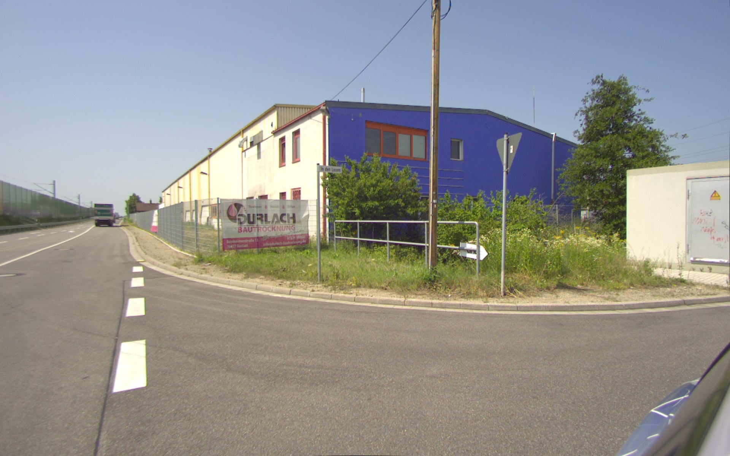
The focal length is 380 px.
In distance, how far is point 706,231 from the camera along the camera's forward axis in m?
10.2

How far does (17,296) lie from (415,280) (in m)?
7.86

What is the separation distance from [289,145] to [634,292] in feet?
57.5

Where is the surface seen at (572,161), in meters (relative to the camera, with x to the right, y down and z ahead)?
(13.42, -3.76, 23.80)

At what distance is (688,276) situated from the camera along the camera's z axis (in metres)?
9.46

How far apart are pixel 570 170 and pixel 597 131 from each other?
299 cm

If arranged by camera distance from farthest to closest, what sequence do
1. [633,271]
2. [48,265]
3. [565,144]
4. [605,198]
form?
[565,144]
[605,198]
[48,265]
[633,271]

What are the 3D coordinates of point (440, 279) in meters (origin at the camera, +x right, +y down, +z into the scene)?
(1.71, 1.16, 8.09)

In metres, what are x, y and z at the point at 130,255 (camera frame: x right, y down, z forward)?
(-9.92, 1.34, 16.32)

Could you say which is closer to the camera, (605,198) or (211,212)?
(211,212)

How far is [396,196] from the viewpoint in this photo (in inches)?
642

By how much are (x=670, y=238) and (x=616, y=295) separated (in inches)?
211

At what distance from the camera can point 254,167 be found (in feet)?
88.9

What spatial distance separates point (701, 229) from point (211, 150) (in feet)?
131

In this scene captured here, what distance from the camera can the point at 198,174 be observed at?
48.8 m

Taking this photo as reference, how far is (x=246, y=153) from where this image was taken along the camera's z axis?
28.8 metres

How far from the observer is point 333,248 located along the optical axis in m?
14.2

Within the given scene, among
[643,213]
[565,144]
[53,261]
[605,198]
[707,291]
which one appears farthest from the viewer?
[565,144]

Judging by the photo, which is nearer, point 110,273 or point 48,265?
point 110,273

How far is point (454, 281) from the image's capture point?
7.91m

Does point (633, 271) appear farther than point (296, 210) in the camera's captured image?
No

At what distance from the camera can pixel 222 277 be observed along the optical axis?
9375mm

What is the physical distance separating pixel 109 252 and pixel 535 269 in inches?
705
